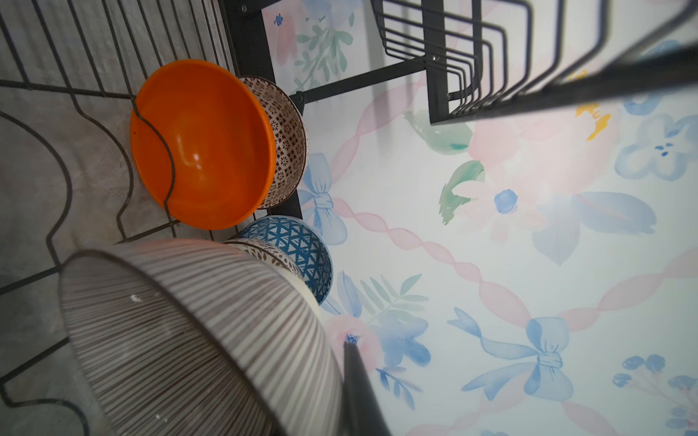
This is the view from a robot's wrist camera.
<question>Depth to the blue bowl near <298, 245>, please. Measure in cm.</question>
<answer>approximately 31.1 centimetres</answer>
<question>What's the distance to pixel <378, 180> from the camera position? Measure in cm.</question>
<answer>approximately 36.6 centimetres</answer>
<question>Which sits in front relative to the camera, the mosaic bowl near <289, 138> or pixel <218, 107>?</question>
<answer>pixel <218, 107></answer>
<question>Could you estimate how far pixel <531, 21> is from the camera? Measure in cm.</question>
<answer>approximately 28.5 centimetres</answer>
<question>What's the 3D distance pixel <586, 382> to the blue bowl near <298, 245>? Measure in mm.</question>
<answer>approximately 466 millimetres</answer>
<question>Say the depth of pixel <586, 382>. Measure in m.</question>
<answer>approximately 0.392 metres</answer>
